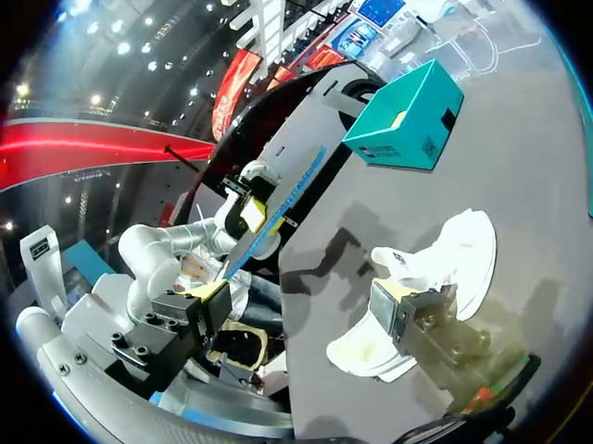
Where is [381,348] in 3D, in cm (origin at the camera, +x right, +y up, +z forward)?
(10.1, -16.5, 18.3)

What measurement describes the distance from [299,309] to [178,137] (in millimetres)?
6649

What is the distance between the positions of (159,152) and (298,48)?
5895 mm

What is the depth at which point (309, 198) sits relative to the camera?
2.706 m

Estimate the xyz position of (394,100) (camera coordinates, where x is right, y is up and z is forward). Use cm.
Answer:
(38.1, 45.2, 62.1)

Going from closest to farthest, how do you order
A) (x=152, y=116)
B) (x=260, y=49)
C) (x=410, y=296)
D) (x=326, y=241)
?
(x=410, y=296) → (x=326, y=241) → (x=152, y=116) → (x=260, y=49)

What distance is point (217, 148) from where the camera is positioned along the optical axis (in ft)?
7.948

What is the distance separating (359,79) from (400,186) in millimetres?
2674

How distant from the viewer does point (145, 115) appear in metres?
3.686

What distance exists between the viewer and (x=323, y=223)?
79.5cm

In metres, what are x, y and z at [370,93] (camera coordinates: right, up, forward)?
(1.068, 1.789, 2.398)

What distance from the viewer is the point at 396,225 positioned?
414mm

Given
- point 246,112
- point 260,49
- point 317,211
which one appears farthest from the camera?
point 260,49

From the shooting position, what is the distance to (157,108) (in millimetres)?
3958

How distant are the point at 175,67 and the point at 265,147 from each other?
4.569 metres

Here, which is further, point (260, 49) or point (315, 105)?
point (260, 49)

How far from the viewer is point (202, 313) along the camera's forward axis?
0.072m

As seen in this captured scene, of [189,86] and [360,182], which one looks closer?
[360,182]

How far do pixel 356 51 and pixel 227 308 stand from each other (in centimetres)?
772.2

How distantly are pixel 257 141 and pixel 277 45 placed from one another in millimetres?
5487

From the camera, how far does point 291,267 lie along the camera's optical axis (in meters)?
0.812

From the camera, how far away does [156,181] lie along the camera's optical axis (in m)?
5.401

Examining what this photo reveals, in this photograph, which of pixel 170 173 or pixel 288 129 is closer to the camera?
pixel 288 129
